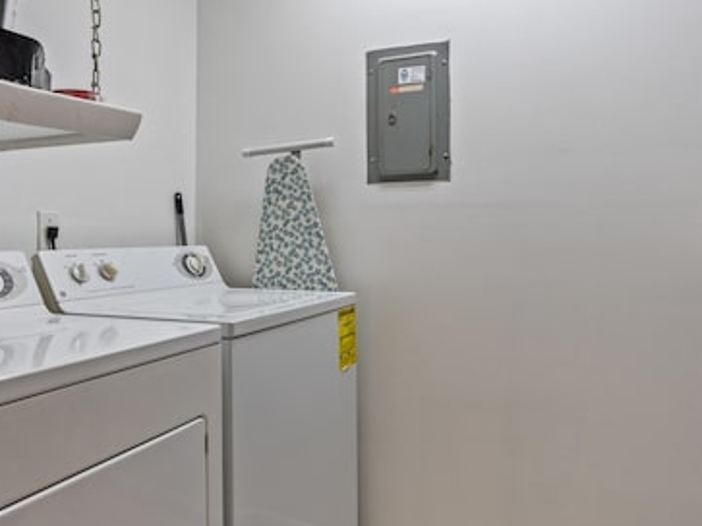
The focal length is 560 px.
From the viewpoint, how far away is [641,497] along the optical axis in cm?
171

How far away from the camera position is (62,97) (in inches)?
41.1

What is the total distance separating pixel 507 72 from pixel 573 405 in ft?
3.56

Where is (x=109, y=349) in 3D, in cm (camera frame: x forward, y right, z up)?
(98, -41, -15)

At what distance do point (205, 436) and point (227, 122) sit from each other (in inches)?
56.2

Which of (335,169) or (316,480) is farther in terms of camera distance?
(335,169)

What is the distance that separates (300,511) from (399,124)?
1.27m

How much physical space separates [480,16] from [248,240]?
119 centimetres

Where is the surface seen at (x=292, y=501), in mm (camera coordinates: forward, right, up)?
(1558, -157, -644)

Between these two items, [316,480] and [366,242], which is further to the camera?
[366,242]

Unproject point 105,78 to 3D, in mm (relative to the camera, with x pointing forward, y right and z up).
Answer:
(1905, -840, 635)

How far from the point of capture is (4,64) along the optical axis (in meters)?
1.03

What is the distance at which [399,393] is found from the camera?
2.01 meters

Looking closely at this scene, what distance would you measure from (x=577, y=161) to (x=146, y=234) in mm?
1539

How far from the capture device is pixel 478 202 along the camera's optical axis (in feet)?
6.13

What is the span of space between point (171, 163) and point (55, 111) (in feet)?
3.93

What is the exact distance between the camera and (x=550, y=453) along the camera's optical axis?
180 centimetres

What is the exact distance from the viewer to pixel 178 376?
1129mm

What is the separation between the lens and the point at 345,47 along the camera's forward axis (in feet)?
6.70

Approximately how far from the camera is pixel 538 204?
1792 millimetres

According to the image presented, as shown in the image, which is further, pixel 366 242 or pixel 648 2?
pixel 366 242
